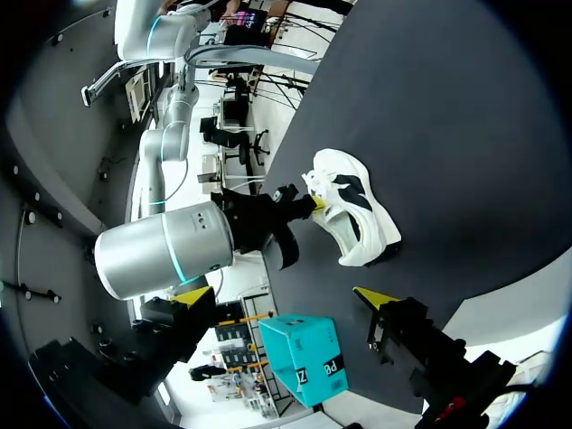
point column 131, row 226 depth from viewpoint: 0.18 meters
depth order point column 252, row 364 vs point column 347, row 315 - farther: point column 252, row 364
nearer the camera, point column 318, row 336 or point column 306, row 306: point column 318, row 336
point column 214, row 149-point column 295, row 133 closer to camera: point column 295, row 133
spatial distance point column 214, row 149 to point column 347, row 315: 4.47 meters
